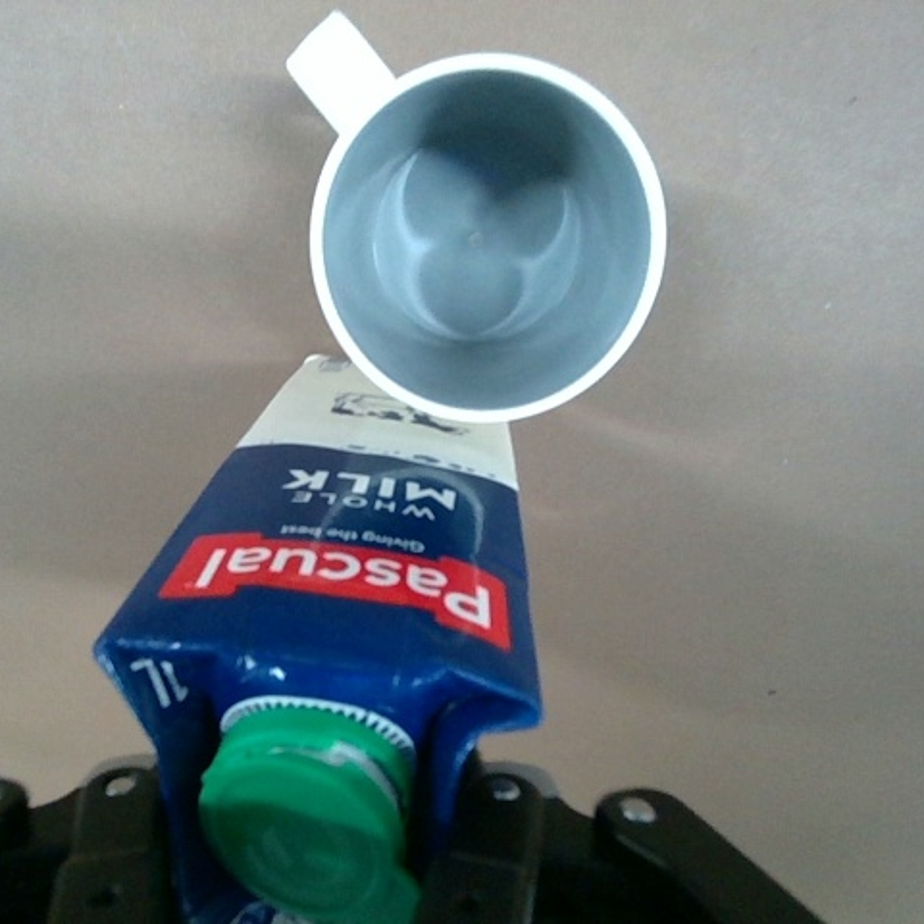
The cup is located 18 cm from the end effector's fingertips.
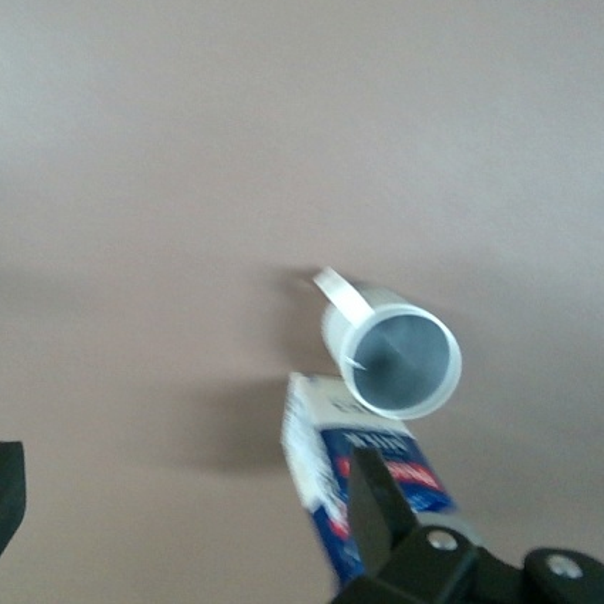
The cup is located 36 cm from the end effector's fingertips.
